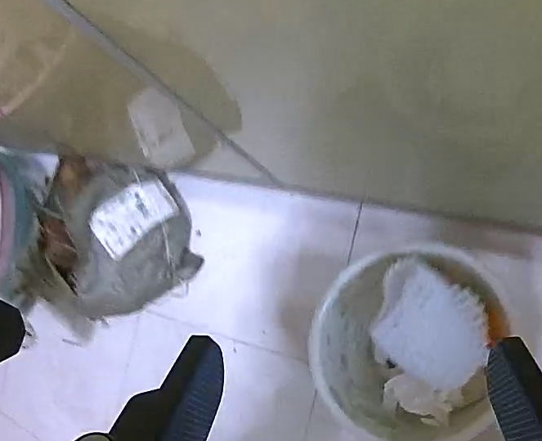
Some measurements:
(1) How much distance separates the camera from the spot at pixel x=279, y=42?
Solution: About 27.6 cm from the camera.
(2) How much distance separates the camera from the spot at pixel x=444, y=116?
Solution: About 31.1 cm from the camera.
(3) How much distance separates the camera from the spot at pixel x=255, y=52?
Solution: About 29.5 cm from the camera.
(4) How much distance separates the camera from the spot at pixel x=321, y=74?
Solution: About 30.1 cm from the camera.
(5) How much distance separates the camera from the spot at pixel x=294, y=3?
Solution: About 23.3 cm from the camera.
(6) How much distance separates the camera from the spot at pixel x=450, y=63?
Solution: About 24.7 cm from the camera.
